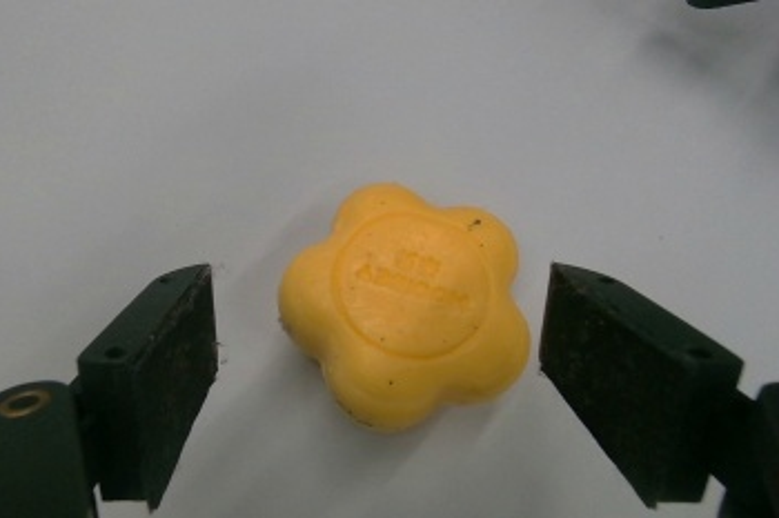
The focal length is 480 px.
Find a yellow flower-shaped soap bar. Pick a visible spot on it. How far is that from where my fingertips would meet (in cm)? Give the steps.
Where the fingertips would meet: pixel (371, 294), depth ≈ 11.2 cm
Yellow flower-shaped soap bar: pixel (401, 314), depth ≈ 11.2 cm
Ahead = object depth − fingertip depth = 11.2 − 11.2 = 0.0 cm
Right of the fingertips ≈ 0.7 cm
Down from the fingertips ≈ 0.5 cm
Distance = √(ahead² + right² + down²) = √(0.0² + 0.7² + 0.5²) = 0.9 cm
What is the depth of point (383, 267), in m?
0.117
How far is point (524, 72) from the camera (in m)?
0.192
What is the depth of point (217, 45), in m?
0.198
